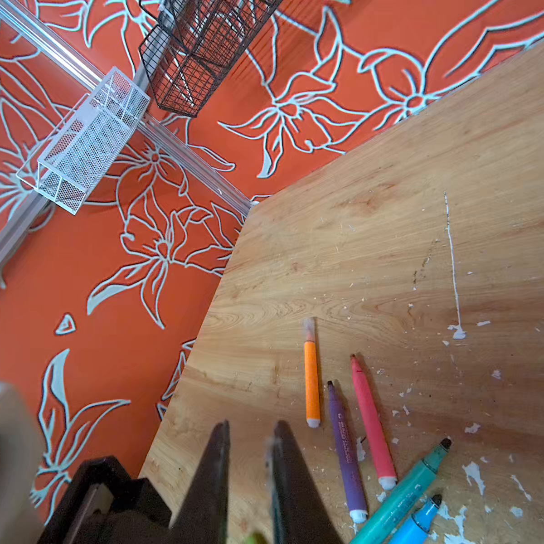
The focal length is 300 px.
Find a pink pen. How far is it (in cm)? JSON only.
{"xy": [369, 420], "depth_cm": 29.2}
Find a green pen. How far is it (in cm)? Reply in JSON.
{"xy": [405, 490], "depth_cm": 24.1}
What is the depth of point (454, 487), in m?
0.230
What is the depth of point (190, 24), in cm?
54.0
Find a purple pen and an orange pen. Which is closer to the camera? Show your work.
Purple pen: pixel (347, 452), depth ≈ 29.6 cm
Orange pen: pixel (313, 381), depth ≈ 37.2 cm
Depths: 29.6 < 37.2
Answer: purple pen
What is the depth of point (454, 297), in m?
0.301
